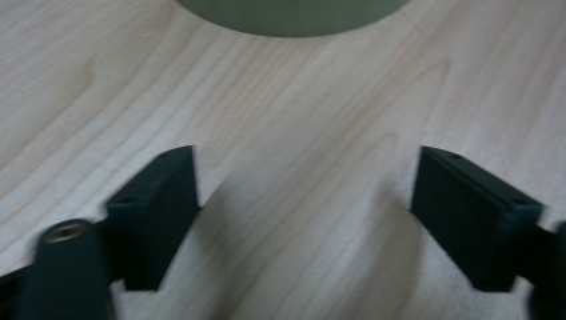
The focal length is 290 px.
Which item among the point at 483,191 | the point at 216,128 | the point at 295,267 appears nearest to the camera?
the point at 483,191

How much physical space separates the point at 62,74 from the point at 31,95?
0.016 metres

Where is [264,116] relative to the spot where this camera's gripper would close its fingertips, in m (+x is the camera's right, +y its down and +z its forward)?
(-0.017, -0.026, 0.008)

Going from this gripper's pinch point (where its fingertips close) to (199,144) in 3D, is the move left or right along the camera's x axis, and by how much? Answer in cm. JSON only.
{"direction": "left", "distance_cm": 4.3}

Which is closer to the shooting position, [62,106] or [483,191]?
[483,191]

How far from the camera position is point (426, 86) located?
127 millimetres

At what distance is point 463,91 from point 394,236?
74 mm

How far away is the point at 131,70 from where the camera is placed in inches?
5.26

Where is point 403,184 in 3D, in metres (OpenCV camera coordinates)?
(0.045, 0.009, 0.108)

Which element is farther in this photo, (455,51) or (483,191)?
(455,51)

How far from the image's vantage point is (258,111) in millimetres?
123

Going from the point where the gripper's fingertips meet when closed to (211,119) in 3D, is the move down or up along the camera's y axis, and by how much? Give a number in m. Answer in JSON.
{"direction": "up", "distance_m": 0.025}

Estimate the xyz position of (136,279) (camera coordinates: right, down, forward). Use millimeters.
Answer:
(-34, 27, 66)

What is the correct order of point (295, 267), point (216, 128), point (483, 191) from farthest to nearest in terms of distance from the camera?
point (216, 128)
point (295, 267)
point (483, 191)

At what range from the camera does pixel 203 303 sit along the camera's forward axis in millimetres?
93

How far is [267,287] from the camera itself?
0.095 metres

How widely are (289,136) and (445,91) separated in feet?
0.235

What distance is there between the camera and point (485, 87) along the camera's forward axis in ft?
0.413

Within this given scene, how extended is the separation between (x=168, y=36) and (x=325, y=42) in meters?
0.076

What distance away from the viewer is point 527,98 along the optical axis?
124mm

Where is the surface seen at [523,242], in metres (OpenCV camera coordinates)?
(0.051, 0.017, 0.061)

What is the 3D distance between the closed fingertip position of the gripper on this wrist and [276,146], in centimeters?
1.8

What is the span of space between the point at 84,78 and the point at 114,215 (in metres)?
0.103

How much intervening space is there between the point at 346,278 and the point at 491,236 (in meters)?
0.047

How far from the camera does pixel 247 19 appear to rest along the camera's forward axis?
5.31 inches

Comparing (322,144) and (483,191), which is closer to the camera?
(483,191)

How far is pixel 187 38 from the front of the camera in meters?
0.141
